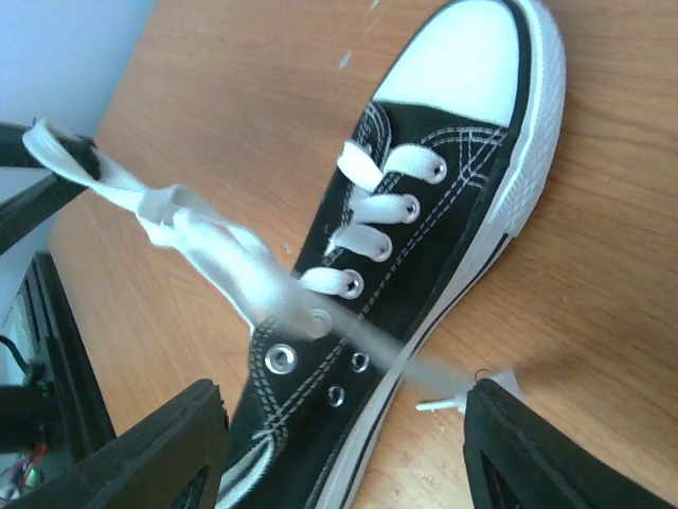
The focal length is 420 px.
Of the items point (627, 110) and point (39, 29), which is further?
point (39, 29)

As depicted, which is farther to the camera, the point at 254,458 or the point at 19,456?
the point at 19,456

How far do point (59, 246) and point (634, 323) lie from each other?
0.621 metres

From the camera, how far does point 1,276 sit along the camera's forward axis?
1.987ft

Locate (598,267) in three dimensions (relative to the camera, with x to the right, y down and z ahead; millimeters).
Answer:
(90, 5, 143)

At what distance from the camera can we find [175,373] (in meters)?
0.293

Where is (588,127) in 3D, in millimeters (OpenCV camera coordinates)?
(95, -48, 156)

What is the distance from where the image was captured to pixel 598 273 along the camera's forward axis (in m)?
0.143

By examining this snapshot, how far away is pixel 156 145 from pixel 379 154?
332mm

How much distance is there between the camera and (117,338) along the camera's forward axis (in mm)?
365

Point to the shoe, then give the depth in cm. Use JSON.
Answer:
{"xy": [445, 244], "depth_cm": 14.7}

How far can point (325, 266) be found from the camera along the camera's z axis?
146 mm

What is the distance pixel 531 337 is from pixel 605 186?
6.1cm

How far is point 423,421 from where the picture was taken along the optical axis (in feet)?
0.556

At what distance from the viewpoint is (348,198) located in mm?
181

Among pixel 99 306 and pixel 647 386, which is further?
pixel 99 306

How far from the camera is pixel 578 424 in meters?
0.135

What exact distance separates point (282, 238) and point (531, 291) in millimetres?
148
